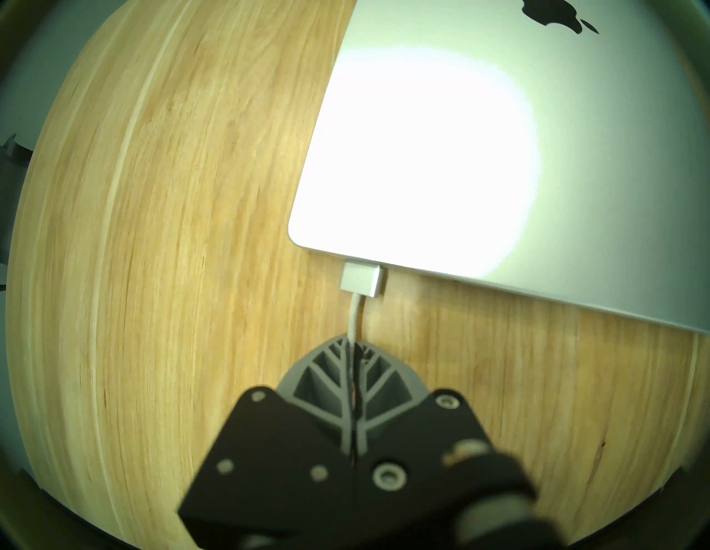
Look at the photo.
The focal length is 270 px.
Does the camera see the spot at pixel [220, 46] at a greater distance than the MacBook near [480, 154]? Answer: yes
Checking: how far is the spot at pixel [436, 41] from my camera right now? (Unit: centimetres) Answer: roughly 11.3 cm
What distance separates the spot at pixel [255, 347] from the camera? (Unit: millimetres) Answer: roughly 131 mm
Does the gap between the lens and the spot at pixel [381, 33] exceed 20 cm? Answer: no
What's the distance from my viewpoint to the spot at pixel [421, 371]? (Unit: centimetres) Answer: roughly 11.2 cm
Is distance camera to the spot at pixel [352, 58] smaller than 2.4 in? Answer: no
